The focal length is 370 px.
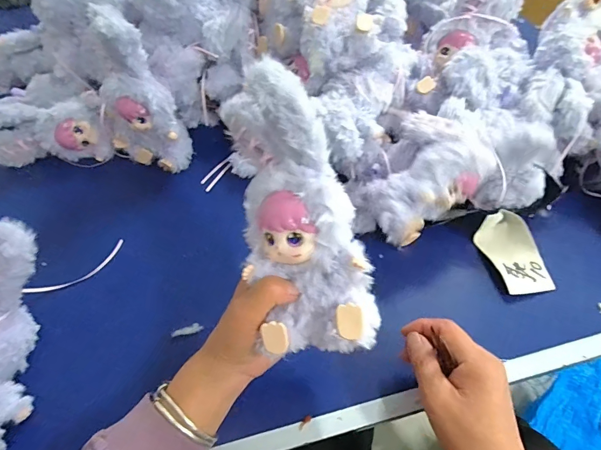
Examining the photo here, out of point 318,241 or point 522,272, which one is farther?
point 522,272

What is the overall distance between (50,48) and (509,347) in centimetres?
76.0

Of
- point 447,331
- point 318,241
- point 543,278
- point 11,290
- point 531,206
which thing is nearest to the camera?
point 318,241

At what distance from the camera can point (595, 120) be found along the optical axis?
47.8 cm

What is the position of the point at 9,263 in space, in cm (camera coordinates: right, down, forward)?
(-27.6, 3.7, 34.2)

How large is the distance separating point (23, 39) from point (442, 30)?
71.2cm

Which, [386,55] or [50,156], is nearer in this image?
[386,55]

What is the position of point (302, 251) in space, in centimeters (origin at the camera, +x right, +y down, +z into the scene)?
(0.1, 2.0, 27.1)

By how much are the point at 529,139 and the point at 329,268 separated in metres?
0.299

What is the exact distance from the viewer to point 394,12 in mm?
489

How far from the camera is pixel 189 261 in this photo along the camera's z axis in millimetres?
500

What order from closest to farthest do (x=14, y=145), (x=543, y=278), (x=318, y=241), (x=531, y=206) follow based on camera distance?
(x=318, y=241), (x=543, y=278), (x=531, y=206), (x=14, y=145)

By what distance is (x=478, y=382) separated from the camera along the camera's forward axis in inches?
11.33

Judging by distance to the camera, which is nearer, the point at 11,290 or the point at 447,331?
the point at 447,331

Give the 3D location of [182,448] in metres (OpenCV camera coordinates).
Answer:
(-0.095, 0.181, 0.294)

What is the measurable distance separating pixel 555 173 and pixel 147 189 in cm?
57.8

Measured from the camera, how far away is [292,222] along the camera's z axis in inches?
10.52

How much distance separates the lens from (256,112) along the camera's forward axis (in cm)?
29.4

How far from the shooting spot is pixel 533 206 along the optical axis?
0.484m

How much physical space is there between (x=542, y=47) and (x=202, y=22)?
474 mm

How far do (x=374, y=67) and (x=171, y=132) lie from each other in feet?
0.941

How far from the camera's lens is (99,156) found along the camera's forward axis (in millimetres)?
576

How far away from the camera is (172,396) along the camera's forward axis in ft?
1.002
